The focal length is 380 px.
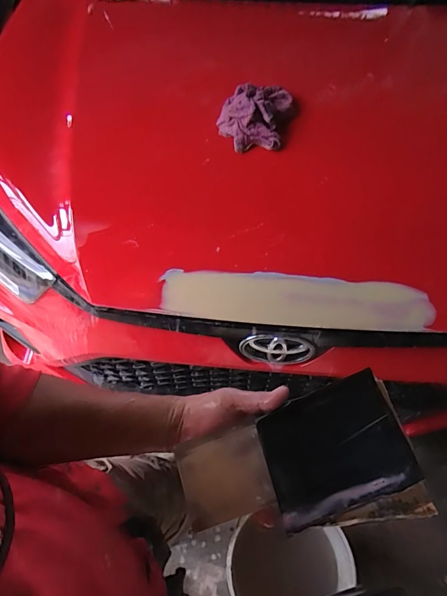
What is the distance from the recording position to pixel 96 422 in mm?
412

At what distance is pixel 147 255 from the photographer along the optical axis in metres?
0.65

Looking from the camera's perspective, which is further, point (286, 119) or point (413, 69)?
point (413, 69)

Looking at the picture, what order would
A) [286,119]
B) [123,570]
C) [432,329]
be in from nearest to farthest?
[123,570] → [432,329] → [286,119]

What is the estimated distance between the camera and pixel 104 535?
35.2 centimetres

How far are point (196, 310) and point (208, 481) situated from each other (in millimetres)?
314

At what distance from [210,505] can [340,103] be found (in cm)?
73.0

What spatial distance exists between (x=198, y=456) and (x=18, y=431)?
18.2 centimetres

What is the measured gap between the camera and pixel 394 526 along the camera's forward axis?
4.003 ft

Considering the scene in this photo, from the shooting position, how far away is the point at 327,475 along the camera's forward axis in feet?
1.23

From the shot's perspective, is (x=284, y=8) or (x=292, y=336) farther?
(x=284, y=8)

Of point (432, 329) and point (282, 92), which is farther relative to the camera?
point (282, 92)

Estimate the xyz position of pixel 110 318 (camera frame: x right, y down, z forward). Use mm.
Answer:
(-204, 38, 692)

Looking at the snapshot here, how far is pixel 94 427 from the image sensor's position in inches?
16.17

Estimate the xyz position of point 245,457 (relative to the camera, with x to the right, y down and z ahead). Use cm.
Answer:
(2.2, 16.4, 39.4)

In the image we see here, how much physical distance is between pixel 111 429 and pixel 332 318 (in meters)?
0.39

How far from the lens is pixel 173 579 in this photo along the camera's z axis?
512 millimetres

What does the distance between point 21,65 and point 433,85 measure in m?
1.07

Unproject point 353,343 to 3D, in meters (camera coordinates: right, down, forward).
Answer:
(0.230, 0.081, 0.674)

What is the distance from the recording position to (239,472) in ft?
1.27

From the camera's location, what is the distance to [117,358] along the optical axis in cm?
81.6

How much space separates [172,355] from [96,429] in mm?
342

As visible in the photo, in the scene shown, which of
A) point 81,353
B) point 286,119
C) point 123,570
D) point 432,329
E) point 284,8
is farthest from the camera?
point 284,8
